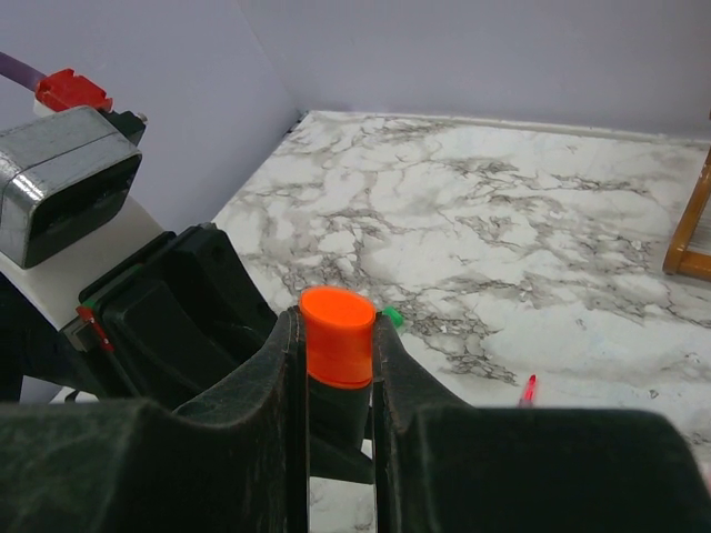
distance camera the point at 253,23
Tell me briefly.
About 74.4 centimetres from the camera.
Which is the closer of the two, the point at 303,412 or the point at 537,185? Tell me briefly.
That's the point at 303,412.
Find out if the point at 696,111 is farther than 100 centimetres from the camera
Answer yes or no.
no
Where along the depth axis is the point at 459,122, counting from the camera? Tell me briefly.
Estimated at 64.0 centimetres.
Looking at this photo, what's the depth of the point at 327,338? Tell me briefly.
Around 13.4 centimetres.
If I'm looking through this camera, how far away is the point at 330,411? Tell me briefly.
Looks like 17.6 centimetres.
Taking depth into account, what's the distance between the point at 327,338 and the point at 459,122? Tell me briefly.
I'd say 58.1 centimetres.
